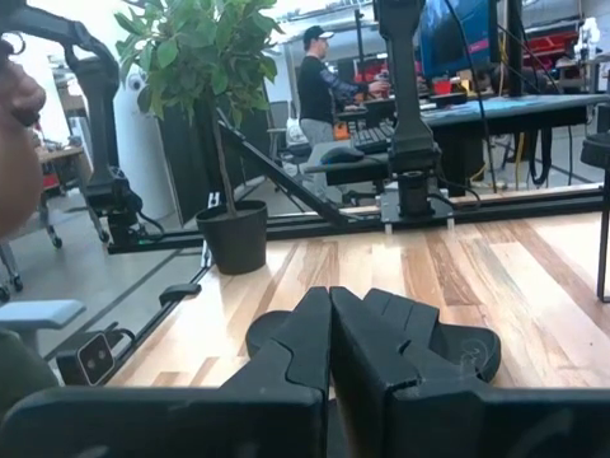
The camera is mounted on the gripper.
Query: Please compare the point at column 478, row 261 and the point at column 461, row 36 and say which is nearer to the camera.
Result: The point at column 478, row 261.
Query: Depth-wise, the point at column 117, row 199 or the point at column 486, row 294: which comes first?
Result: The point at column 486, row 294.
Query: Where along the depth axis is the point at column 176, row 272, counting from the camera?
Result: 78.3 cm.
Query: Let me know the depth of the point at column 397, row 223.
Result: 75.6 cm.
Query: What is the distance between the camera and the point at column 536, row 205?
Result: 74.3 cm.
